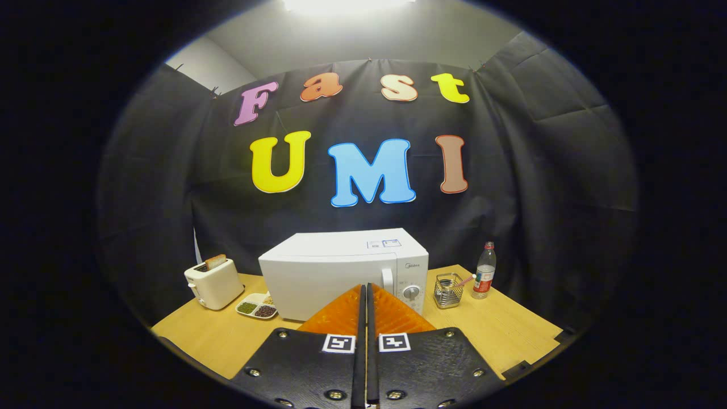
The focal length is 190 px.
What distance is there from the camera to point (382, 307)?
0.105 meters

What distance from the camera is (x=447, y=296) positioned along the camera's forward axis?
0.456m

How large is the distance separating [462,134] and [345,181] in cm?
61.1

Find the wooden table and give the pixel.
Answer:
(511, 329)

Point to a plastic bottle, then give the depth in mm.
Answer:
(484, 271), 446 mm

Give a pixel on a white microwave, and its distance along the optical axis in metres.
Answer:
(341, 273), 0.375 metres

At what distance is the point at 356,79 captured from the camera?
732 mm

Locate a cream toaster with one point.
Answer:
(214, 282)

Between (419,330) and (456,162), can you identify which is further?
(456,162)

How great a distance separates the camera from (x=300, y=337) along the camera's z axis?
0.062 meters

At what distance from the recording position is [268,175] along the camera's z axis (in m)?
0.749

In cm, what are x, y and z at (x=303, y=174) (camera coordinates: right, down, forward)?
(-28.5, -18.7, 75.9)

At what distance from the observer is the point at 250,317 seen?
398 millimetres

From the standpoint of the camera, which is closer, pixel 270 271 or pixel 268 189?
pixel 270 271

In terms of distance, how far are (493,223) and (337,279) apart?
736 mm

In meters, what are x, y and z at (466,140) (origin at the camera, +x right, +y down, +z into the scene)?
(0.462, -0.390, 0.737)

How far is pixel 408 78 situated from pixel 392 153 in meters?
0.550

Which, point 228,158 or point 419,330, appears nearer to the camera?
point 419,330

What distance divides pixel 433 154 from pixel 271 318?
36.81 inches

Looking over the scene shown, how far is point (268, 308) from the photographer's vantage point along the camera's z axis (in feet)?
1.508

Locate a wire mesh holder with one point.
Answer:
(448, 291)

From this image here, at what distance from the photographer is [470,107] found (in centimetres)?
72.3
